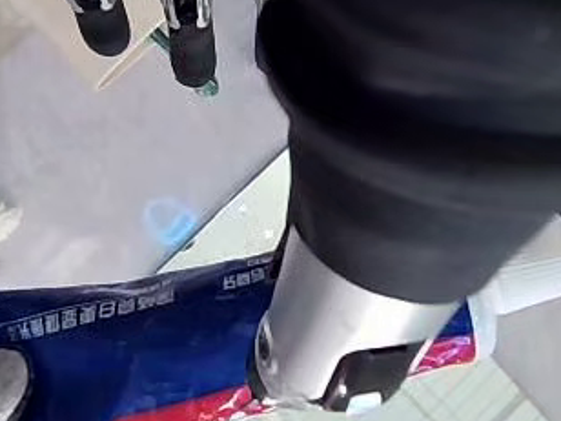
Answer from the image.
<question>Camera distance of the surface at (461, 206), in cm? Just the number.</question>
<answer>7.9</answer>
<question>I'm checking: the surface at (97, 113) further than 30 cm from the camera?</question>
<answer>Yep</answer>
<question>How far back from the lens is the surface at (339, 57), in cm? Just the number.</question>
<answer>6.9</answer>
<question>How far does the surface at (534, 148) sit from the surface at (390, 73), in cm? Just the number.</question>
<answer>2.1</answer>
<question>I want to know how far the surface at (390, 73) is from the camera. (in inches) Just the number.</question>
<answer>2.7</answer>
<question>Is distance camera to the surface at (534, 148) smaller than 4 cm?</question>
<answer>Nope</answer>
